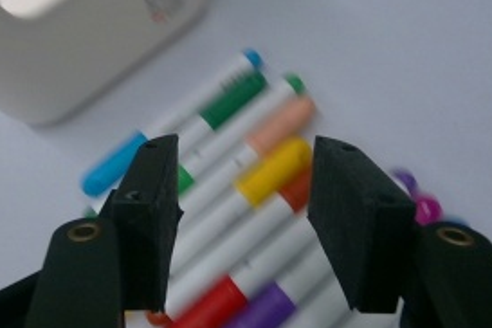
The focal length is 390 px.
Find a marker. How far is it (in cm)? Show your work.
Location: (110, 168)
Edge pixels: (83, 190), (256, 53)
Size in the image = sqrt((256 - 83)**2 + (190 - 53)**2) = 221 px
Physical size ~ 13.5 cm
Distance from the camera = focal length * physical size / size in the image = 390 * 13.5 / 221 = 23.8 cm
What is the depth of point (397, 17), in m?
0.26
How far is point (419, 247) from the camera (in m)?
0.07
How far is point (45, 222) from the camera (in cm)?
23.4
